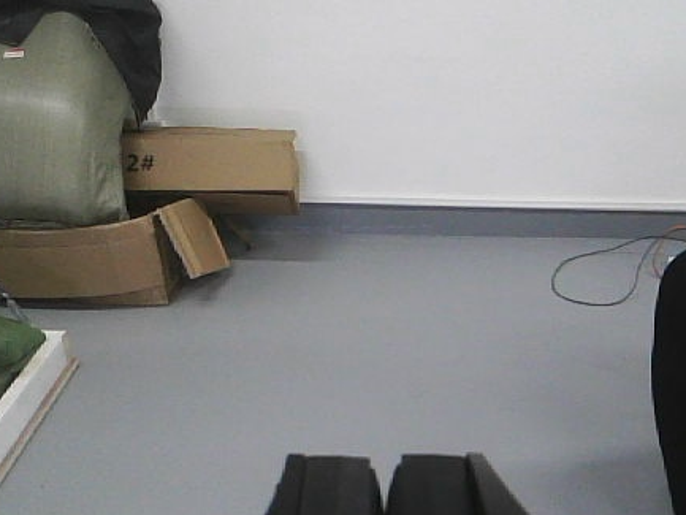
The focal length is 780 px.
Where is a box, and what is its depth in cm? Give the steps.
Position in the image: (235, 170)
Edge pixels: (210, 129), (210, 211)
Apparent size = 211 - 129 = 82 px
True size ~ 24.5 cm
Depth = focal length * true size / apparent size = 780 * 24.5 / 82 = 233.0 cm
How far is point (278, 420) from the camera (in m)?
1.67
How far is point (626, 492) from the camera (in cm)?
149.0
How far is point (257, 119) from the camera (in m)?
2.44
